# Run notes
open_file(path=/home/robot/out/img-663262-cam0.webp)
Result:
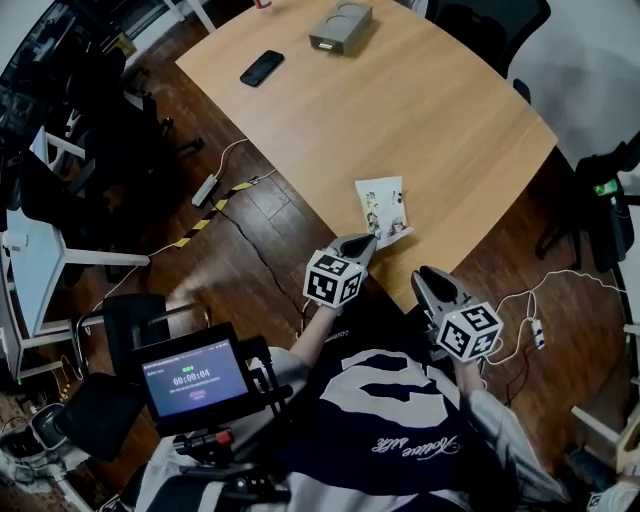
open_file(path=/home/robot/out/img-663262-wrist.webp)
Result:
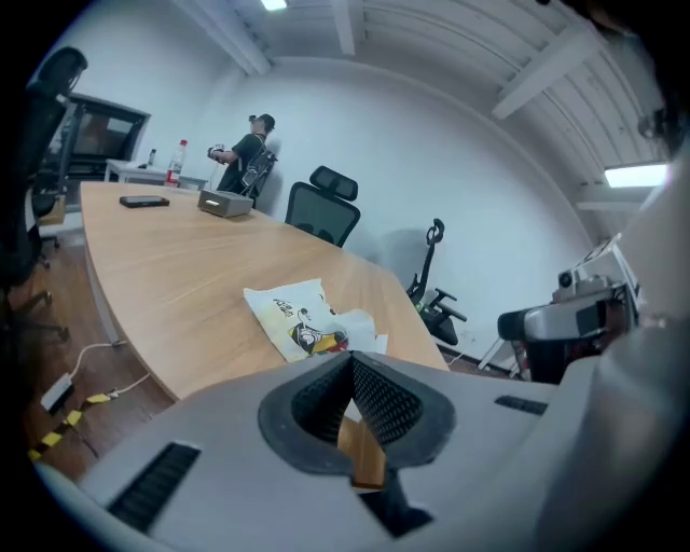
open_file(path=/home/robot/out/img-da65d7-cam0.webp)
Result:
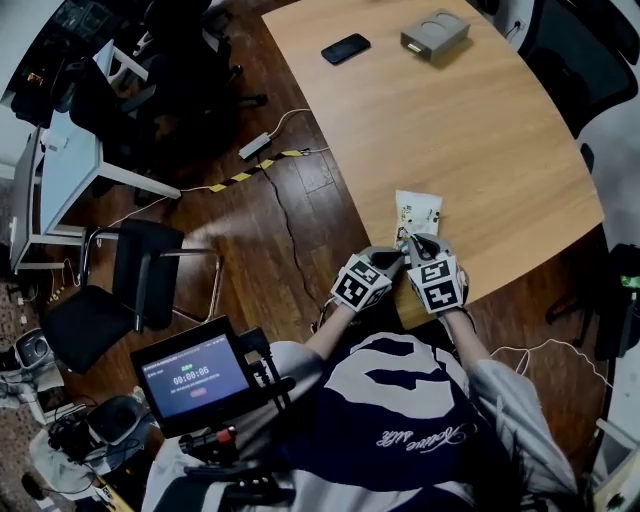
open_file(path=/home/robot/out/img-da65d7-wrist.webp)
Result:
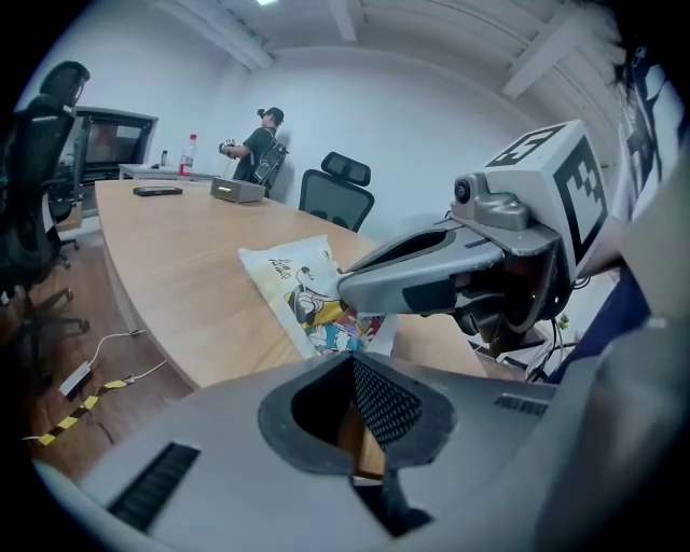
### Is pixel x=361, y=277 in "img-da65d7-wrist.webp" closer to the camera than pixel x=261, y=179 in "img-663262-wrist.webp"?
yes

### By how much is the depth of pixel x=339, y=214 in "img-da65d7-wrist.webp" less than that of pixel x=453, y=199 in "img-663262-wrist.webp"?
0.254 metres

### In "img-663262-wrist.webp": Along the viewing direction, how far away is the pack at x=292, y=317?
0.149 metres

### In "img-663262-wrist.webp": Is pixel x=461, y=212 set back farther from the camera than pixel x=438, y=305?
yes

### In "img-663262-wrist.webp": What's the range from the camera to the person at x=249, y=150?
1.128 metres

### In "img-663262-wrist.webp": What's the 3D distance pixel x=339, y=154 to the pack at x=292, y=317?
1.733 metres

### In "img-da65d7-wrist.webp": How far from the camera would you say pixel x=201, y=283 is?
0.123 metres

